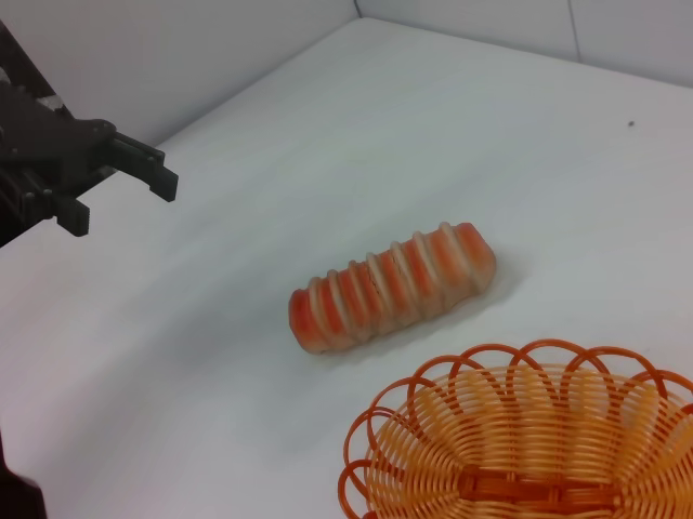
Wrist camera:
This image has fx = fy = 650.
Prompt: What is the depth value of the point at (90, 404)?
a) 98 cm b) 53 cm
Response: b

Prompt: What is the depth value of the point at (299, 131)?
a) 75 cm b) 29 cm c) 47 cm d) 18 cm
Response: a

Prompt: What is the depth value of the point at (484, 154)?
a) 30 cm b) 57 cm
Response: b

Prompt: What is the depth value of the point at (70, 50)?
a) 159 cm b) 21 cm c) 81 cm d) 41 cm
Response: c

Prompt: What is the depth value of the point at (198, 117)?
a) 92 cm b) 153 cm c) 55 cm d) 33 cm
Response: a

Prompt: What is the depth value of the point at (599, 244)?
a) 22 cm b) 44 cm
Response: b

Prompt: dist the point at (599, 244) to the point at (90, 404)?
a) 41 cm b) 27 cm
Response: a

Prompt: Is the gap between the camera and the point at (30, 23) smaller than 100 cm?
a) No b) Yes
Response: b

